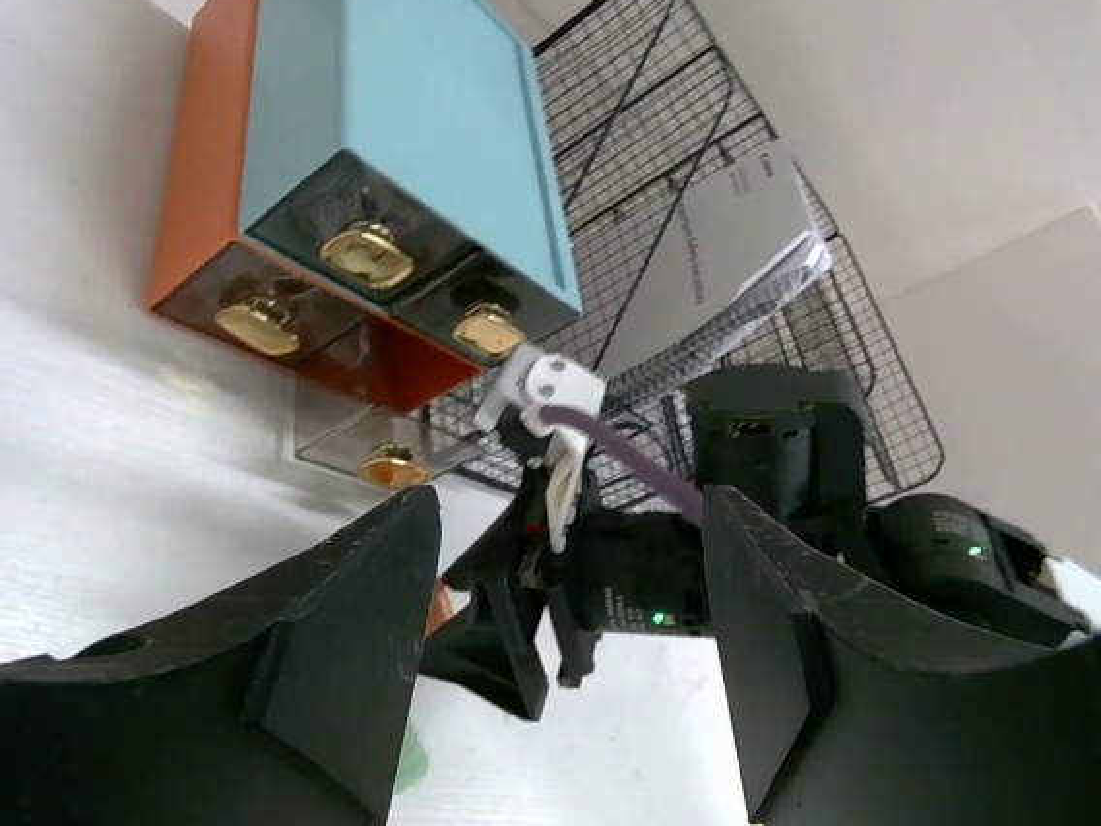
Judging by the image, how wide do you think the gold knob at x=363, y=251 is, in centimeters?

Something like 3.5 cm.

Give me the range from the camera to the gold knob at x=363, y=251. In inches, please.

Its depth is about 13.0 in.

